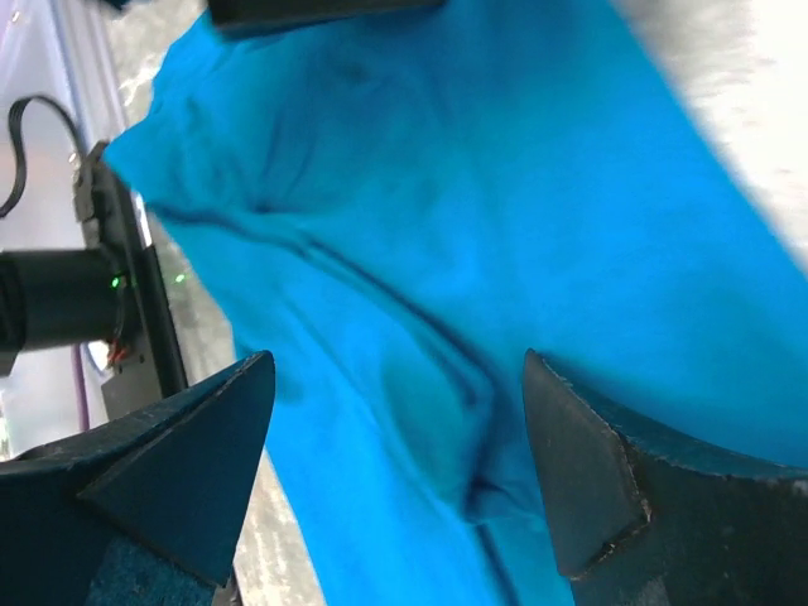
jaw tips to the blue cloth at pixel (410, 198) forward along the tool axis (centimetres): 6.0
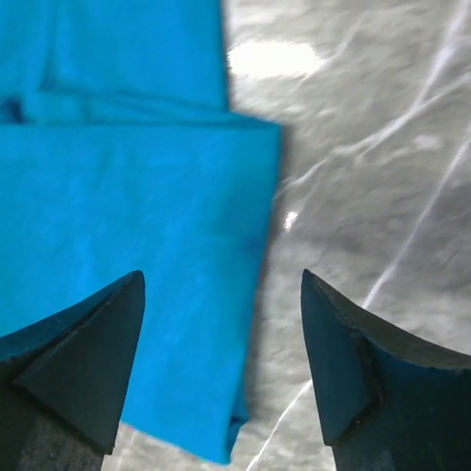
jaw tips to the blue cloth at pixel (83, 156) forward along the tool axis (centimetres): 6.1
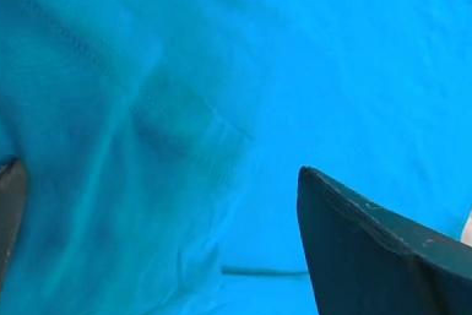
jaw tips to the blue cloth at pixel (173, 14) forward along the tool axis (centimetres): 6.0
